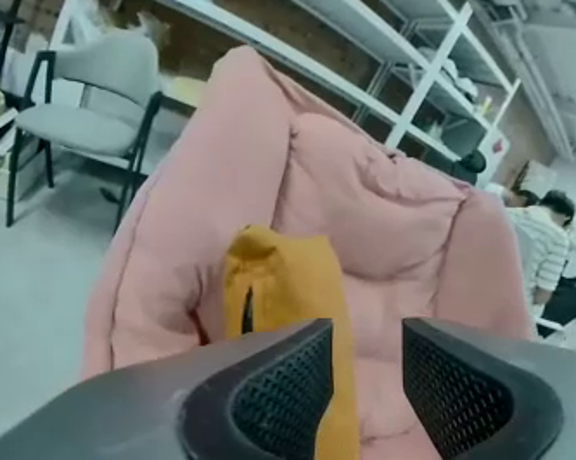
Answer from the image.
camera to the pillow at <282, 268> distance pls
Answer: 20.6 cm.
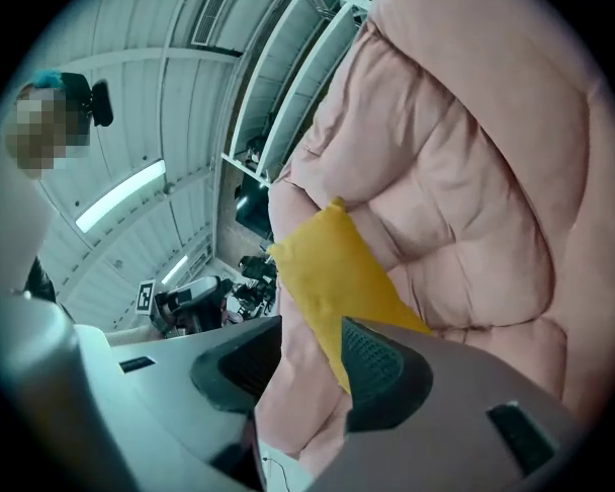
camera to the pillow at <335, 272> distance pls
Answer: 23.7 cm.
